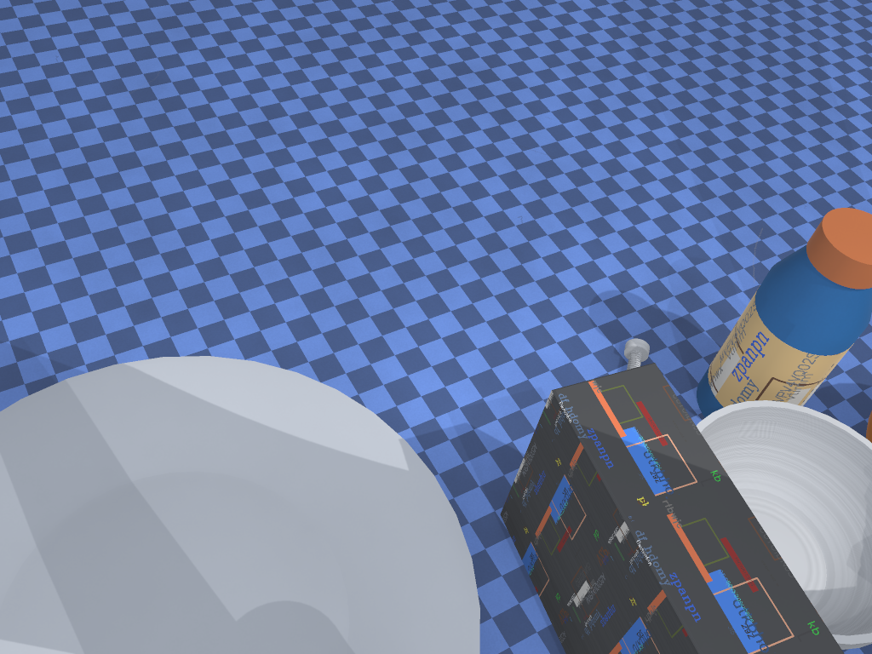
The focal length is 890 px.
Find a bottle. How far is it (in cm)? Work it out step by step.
Position in the image: (798, 319)
Endpoints: (756, 290), (841, 358)
Apparent span = √((841 − 756)² + (358 − 290)²) = 109 px
Real span ≈ 4.2 cm
Distance = focal length × real span / apparent span = 890 × 4.2 / 109 = 34.3 cm
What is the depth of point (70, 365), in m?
0.382
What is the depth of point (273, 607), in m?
0.324
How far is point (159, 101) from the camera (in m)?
0.498
